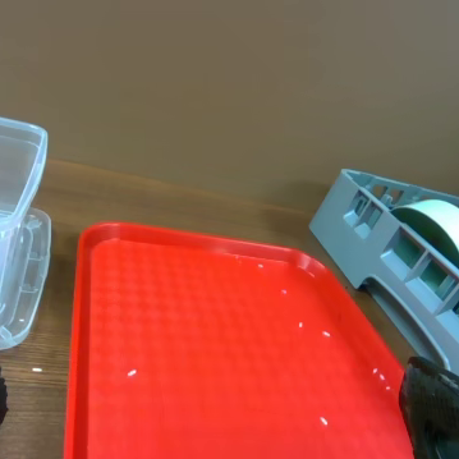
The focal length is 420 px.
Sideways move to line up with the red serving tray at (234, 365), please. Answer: Right 0.027 m
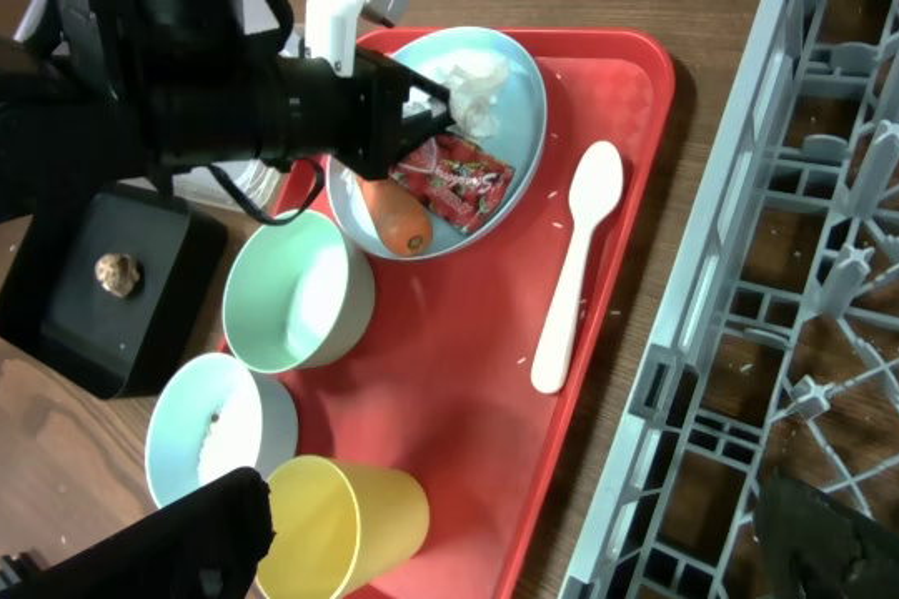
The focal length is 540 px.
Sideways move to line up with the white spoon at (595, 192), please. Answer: Right 0.051 m
